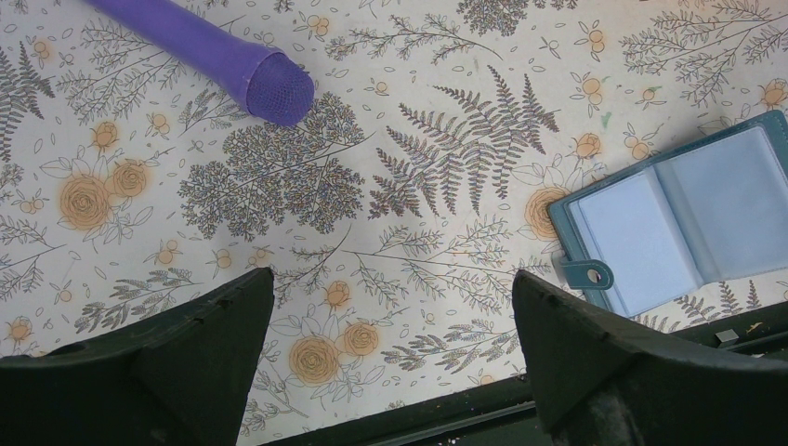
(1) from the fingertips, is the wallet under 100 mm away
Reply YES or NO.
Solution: NO
